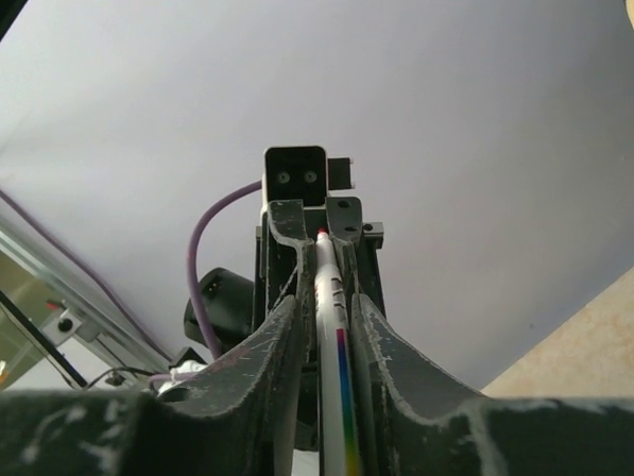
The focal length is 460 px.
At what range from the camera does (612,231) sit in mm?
696

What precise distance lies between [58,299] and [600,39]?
37.70 inches

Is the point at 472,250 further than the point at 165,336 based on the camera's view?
No

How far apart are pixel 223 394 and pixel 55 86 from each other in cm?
79.8

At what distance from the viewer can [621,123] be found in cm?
64.6

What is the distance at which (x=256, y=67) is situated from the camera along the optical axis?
67.8 centimetres

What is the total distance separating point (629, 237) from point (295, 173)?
64.1 centimetres

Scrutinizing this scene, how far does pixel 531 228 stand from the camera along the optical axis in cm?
70.9

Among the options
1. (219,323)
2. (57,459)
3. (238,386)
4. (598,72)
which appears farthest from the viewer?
(598,72)

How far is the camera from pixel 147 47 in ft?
2.250

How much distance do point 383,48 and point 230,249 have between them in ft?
1.293

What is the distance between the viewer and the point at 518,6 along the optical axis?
61.5 centimetres

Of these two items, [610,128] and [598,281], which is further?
[598,281]

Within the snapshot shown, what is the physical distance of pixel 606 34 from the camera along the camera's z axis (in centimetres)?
61.2

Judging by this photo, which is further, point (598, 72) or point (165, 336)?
point (165, 336)

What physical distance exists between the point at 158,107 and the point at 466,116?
46.5cm

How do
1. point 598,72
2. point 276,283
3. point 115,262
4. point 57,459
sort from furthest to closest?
point 115,262, point 598,72, point 276,283, point 57,459

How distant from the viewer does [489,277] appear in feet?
2.433

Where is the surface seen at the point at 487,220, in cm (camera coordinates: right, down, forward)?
(27.1, -2.8, 71.2)

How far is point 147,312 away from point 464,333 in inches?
21.98

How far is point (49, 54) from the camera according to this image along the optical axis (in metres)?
0.705

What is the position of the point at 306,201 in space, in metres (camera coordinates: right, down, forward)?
(-0.007, -0.025, 0.311)

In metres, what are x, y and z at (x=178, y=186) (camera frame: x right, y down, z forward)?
(-0.220, -0.083, 0.748)
